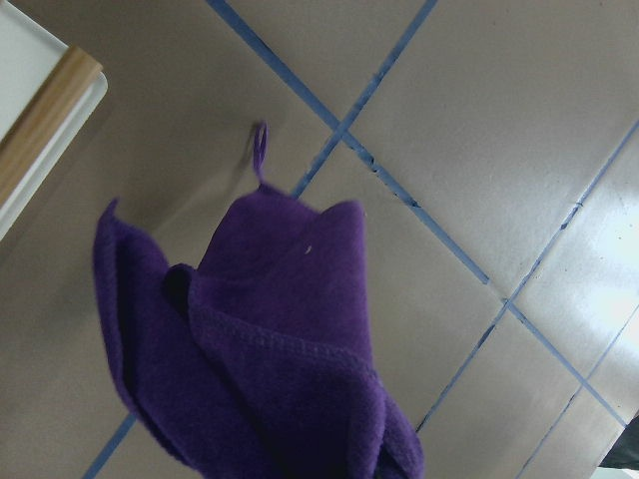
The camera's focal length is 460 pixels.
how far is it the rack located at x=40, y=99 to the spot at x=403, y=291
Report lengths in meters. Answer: 0.416m
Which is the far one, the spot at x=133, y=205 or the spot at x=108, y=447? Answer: the spot at x=108, y=447
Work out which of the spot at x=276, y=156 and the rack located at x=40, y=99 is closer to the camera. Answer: the rack located at x=40, y=99
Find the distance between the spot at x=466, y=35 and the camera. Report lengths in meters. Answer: 0.449m
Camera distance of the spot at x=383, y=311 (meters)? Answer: 0.529m
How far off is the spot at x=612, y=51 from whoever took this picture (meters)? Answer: 0.580m
